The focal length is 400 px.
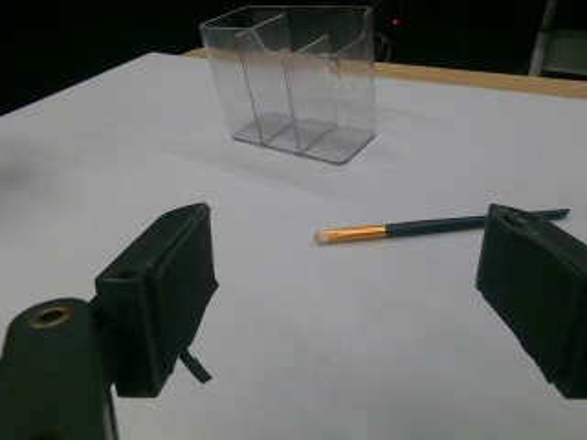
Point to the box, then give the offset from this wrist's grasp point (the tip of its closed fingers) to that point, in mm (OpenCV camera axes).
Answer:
(298, 81), offset (-11, -106, 175)

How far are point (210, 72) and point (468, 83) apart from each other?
333mm

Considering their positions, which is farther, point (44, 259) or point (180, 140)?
point (180, 140)

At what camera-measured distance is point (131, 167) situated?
1.215ft

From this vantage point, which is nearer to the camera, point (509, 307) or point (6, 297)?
point (509, 307)

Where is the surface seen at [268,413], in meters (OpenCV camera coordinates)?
(-0.011, 0.085, 0.175)

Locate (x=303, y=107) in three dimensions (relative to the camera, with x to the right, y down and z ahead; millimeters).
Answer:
(8, -84, 299)

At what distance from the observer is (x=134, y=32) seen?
1162mm

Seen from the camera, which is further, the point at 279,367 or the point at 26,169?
the point at 26,169

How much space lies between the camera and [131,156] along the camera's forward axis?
1.272 feet

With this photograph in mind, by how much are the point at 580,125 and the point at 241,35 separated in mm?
276

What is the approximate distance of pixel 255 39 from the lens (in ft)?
0.96

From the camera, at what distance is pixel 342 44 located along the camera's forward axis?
1.022 feet

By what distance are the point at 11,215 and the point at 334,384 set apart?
1.000 ft

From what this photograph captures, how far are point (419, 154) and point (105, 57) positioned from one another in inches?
41.60

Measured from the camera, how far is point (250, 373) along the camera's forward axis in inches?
7.55

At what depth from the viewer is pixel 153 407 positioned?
0.19 meters

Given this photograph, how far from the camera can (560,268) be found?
70 mm

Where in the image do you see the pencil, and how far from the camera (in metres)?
[441, 226], 0.236 metres
